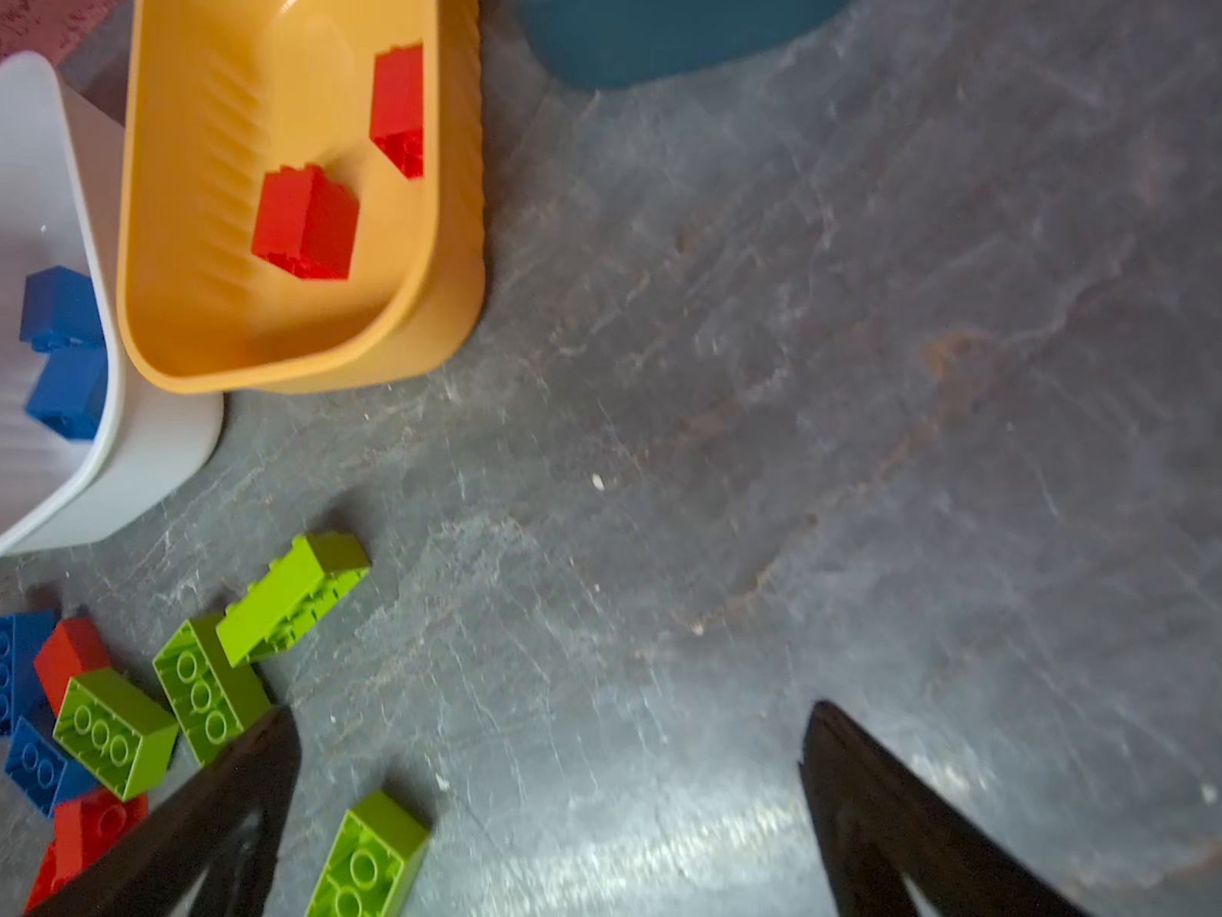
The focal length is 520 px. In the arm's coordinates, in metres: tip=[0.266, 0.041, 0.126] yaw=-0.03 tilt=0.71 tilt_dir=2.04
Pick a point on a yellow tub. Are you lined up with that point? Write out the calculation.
Yellow tub: at (249, 74)
Spot straight below the gripper: (650, 625)
Offset right in the image ≈ -0.209 m
Offset up in the image ≈ 0.271 m
Image right, in the arm's axes = (cos(yaw), sin(yaw)) = (cos(-0.03), sin(-0.03)) = (1.000, -0.030)
Image up, in the arm's axes = (-sin(yaw), cos(yaw)) = (0.030, 1.000)
Move = offset right × image right + offset up × image up = -0.209 × (1.000, -0.030) + 0.271 × (0.030, 1.000) = (-0.201, 0.277) m
Target = tip + move = (0.266, 0.041) + (-0.201, 0.277) = (0.065, 0.318) m
Distance to move = √((-0.201)² + 0.277²) = 0.342 m
Lined up (within 0.02 m)? 0.342 ≥ 0.02, so no
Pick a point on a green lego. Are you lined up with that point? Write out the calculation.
Green lego: at (315, 575)
Spot straight below the gripper: (650, 625)
Offset right in the image ≈ -0.134 m
Offset up in the image ≈ 0.018 m
Image right, in the arm's axes = (cos(yaw), sin(yaw)) = (cos(-0.03), sin(-0.03)) = (1.000, -0.030)
Image up, in the arm's axes = (-sin(yaw), cos(yaw)) = (0.030, 1.000)
Move = offset right × image right + offset up × image up = -0.134 × (1.000, -0.030) + 0.018 × (0.030, 1.000) = (-0.133, 0.022) m
Target = tip + move = (0.266, 0.041) + (-0.133, 0.022) = (0.133, 0.063) m
Distance to move = √((-0.133)² + 0.022²) = 0.135 m
Lined up (within 0.02 m)? 0.135 ≥ 0.02, so no
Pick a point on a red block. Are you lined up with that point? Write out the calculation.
Red block: at (396, 116)
Spot straight below the gripper: (650, 625)
Offset right in the image ≈ -0.095 m
Offset up in the image ≈ 0.202 m
Image right, in the arm's axes = (cos(yaw), sin(yaw)) = (cos(-0.03), sin(-0.03)) = (1.000, -0.030)
Image up, in the arm's axes = (-sin(yaw), cos(yaw)) = (0.030, 1.000)
Move = offset right × image right + offset up × image up = -0.095 × (1.000, -0.030) + 0.202 × (0.030, 1.000) = (-0.089, 0.205) m
Target = tip + move = (0.266, 0.041) + (-0.089, 0.205) = (0.177, 0.246) m
Distance to move = √((-0.089)² + 0.205²) = 0.223 m
Lined up (within 0.02 m)? 0.223 ≥ 0.02, so no
